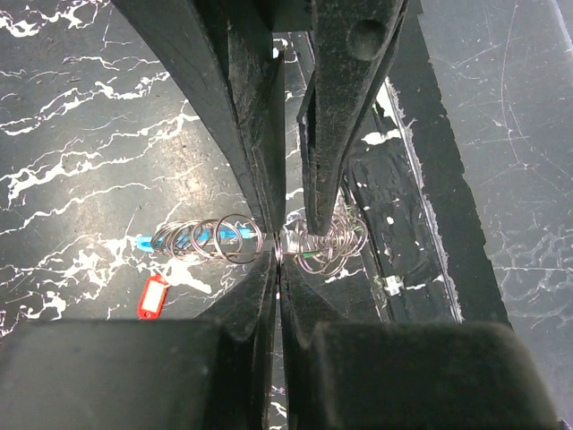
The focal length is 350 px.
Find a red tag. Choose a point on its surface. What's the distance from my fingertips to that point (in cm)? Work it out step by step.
Where the fingertips would meet: pixel (275, 262), depth ≈ 14.9 cm
Red tag: pixel (154, 293), depth ≈ 35.9 cm
Ahead = object depth - fingertip depth = 35.9 - 14.9 = 21.0 cm
Right of the fingertips ≈ -12.7 cm
Down from the fingertips ≈ 5.9 cm
Total distance = √(ahead² + right² + down²) = √(21.0² + (-12.7)² + 5.9²) = 25.2 cm
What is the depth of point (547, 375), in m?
0.384
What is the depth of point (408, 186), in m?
0.375
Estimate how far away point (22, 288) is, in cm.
35.4
